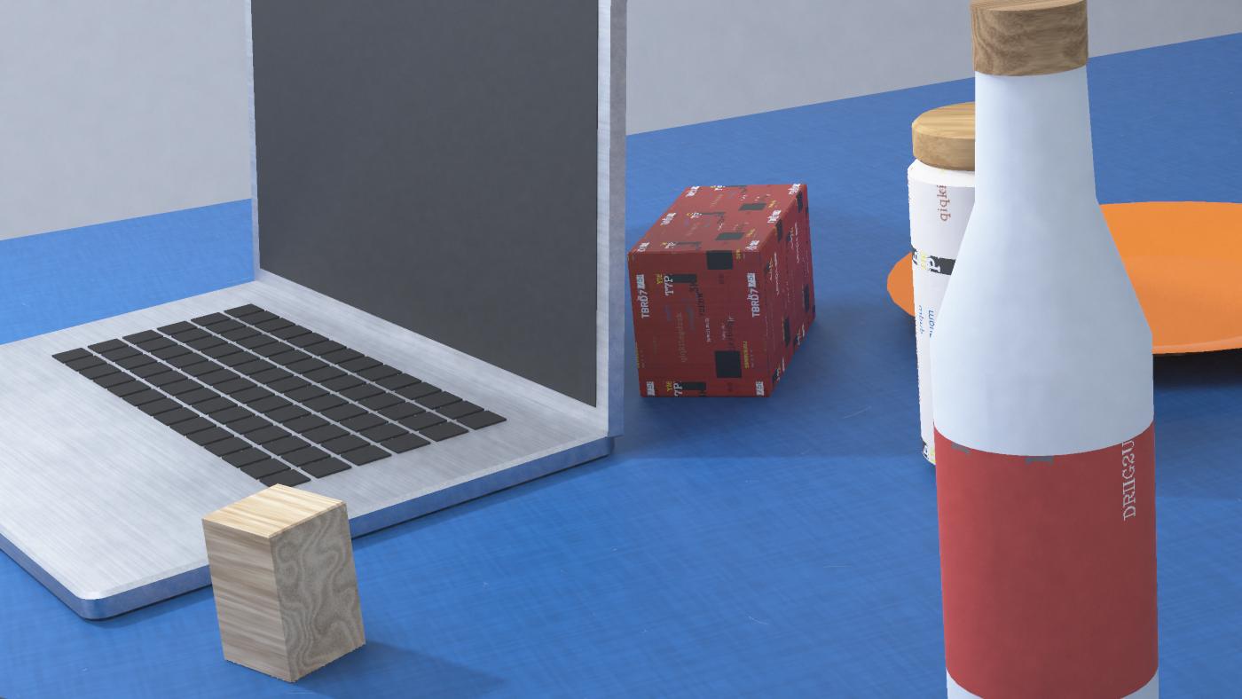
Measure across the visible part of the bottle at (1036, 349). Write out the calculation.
Real size ~ 5.9 cm
Edges: (930, 352), (1151, 347)
Size in pixels = sqrt((1151 - 930)**2 + (352 - 347)**2) = 221 px
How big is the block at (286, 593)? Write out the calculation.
Real size ~ 6.9 cm
Edges: (269, 487), (300, 677)
Size in pixels = sqrt((300 - 269)**2 + (677 - 487)**2) = 193 px
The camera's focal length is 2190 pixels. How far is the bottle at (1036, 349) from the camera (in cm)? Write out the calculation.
Distance = focal length * real size / size in pixels = 2190 * 5.9 / 221 = 58.5 cm
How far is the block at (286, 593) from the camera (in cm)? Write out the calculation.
Distance = focal length * real size / size in pixels = 2190 * 6.9 / 193 = 78.3 cm
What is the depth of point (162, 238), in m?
1.373
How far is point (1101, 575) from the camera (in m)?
0.591
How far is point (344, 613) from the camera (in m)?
0.766
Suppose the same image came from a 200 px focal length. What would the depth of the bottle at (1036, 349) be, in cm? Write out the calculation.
Distance = focal length * real size / size in pixels = 200 * 5.9 / 221 = 5.3 cm
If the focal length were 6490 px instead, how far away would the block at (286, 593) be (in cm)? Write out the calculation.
Distance = focal length * real size / size in pixels = 6490 * 6.9 / 193 = 232.0 cm
